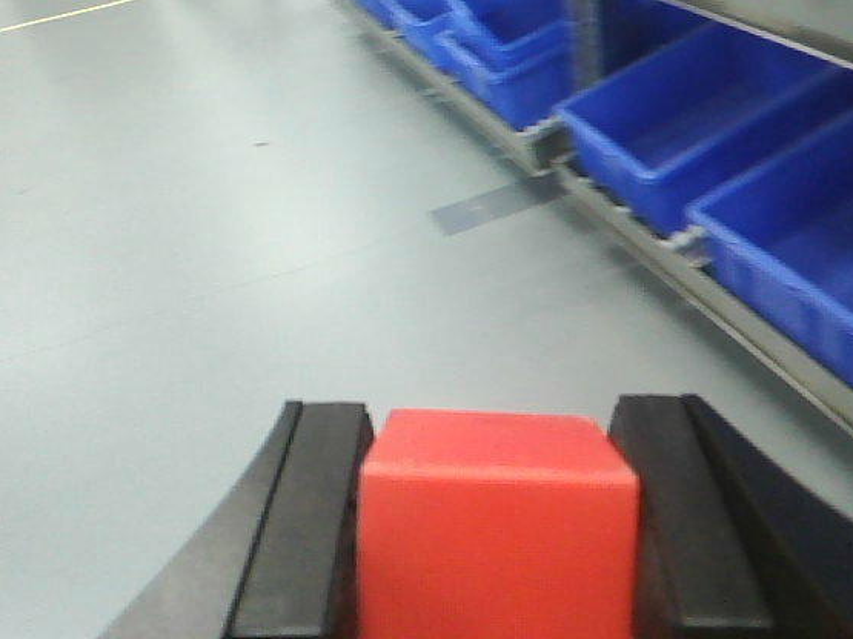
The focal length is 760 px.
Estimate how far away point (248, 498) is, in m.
0.086
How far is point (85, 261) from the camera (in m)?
2.311
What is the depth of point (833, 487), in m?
1.342
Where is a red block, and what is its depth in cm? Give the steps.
Location: (498, 516)
Endpoints: (358, 524), (637, 524)
Size in pixels = 637 - 358 = 279 px
Actual size ~ 3.1 cm
Distance from the camera = focal length * actual size / size in pixels = 760 * 3.1 / 279 = 8.4 cm
